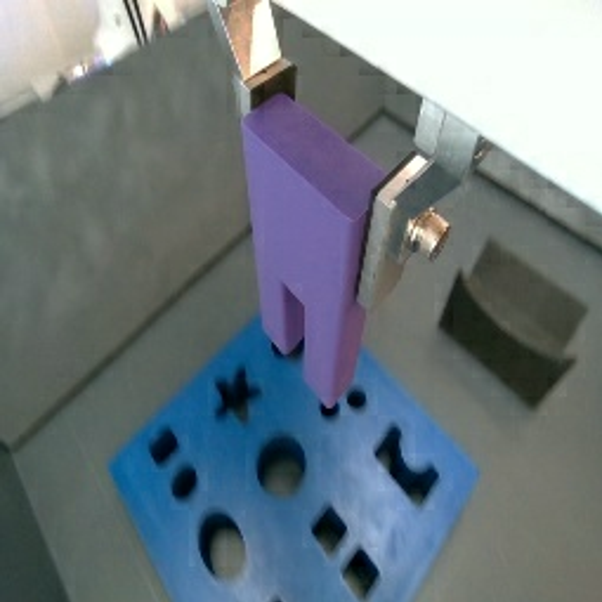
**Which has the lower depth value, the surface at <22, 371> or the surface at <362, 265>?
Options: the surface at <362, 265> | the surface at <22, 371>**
the surface at <362, 265>

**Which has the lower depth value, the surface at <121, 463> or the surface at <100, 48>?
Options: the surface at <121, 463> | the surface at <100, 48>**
the surface at <121, 463>

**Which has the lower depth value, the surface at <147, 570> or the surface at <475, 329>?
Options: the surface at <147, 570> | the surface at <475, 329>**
the surface at <147, 570>

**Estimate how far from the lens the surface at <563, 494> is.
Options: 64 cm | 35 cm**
35 cm

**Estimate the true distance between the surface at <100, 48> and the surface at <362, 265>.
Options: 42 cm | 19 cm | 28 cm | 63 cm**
63 cm

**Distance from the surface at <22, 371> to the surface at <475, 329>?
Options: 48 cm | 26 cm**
48 cm

